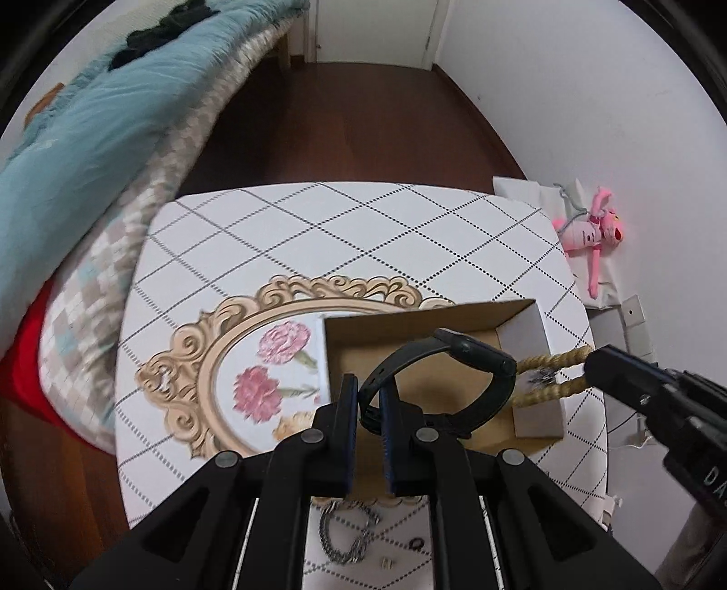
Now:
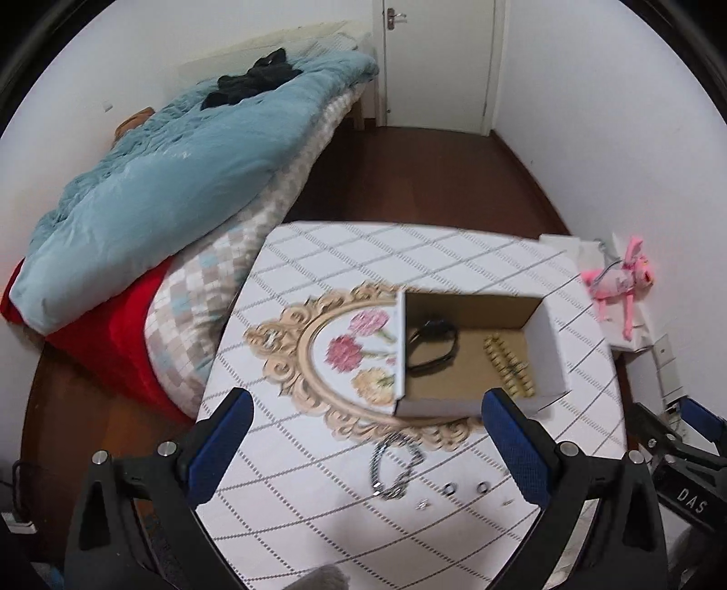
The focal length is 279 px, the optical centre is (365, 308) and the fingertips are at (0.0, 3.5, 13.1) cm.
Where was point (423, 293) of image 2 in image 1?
[353, 311]
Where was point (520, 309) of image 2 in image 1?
[500, 311]
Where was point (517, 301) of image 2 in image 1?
[498, 306]
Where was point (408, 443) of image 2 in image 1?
[359, 505]
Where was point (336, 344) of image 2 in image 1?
[245, 381]
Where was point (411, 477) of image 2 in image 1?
[370, 538]
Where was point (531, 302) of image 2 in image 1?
[516, 305]
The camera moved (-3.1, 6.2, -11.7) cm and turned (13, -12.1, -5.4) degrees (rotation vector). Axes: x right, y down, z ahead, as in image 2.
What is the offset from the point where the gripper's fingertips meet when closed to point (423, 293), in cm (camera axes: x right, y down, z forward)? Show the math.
In image 1: (353, 311)
Lens distortion: small
With the camera's turn undone = (353, 311) rotated by (-13, 12.1, 5.4) degrees = (410, 378)
Parallax in y = 378 - 293 = 85 px
Pixels from centre = 378 - 308 = 70 px
Depth = (focal length * move down - pixels from centre * move ahead) / parallax = (279 * 6.2 - 70 * (-11.7)) / 85 = (1729.8 - (-819)) / 85 = 2548.8 / 85 = 30.0 cm
Right of the camera = (x - centre x) * depth / focal length = (423 - 365) * 30.0 / 279 = 6.2 cm
Down from the camera = (y - centre y) * depth / focal length = (293 - 308) * 30.0 / 279 = -1.6 cm
From the fingertips = (right, down, depth) - fingertips = (6.2, -1.6, 30.0) - (0.0, 3.5, 13.1) = (6.2, -5.1, 16.9) cm
If I closed now, would that point be between the fingertips? no
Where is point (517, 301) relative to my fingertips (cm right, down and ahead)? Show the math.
In image 1: (498, 306)
Lens distortion: significant, but it mostly cancels in the depth
With the camera's turn undone = (498, 306) rotated by (-13, 12.1, 5.4) degrees = (582, 393)
Parallax in y = 393 - 301 = 92 px
Pixels from centre = 393 - 308 = 85 px
Depth = (focal length * move down - pixels from centre * move ahead) / parallax = (279 * 6.2 - 85 * (-11.7)) / 92 = (1729.8 - (-994.5)) / 92 = 2724.3 / 92 = 29.6 cm
Right of the camera: about 18.0 cm
Down from the camera: about -0.9 cm
From the fingertips = (right, down, depth) - fingertips = (18.0, -0.9, 29.6) - (0.0, 3.5, 13.1) = (18.0, -4.4, 16.5) cm
If I closed now, would that point be between the fingertips? no
